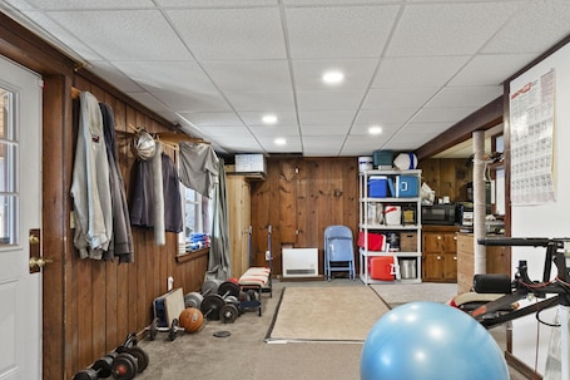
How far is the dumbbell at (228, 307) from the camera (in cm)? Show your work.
Endpoints: (229, 295), (229, 323)
Physical size ≈ 31.3 cm
Size in pixels = 323 − 295 = 28 px
Focal length ≈ 360 px
Distance from the camera = focal length × physical size ÷ size in pixels = 360 × 31.3 ÷ 28 = 402.4 cm
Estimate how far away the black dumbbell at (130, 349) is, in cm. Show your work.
Endpoints: (123, 341), (148, 365)
Physical size ≈ 26.9 cm
Size in pixels = √((148 − 123)² + (365 − 341)²) = 35 px
Distance from the camera = focal length × physical size ÷ size in pixels = 360 × 26.9 ÷ 35 = 276.7 cm
